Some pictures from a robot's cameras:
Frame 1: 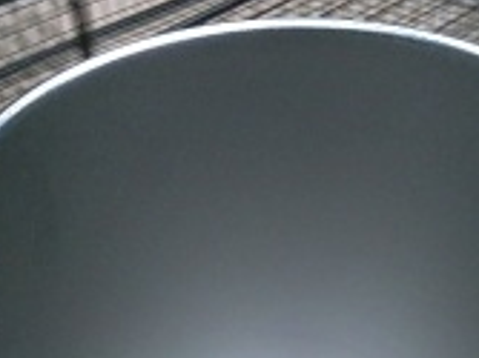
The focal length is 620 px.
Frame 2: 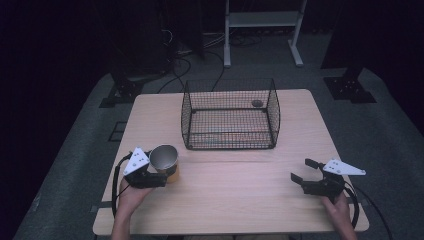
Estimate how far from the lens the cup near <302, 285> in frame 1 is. 4.6 inches.
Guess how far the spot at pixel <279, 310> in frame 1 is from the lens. 4.7 inches.
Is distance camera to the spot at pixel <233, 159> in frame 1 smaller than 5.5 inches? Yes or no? Yes.
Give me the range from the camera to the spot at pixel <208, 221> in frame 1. 4.1 inches.
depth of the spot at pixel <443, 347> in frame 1 3.9 inches.
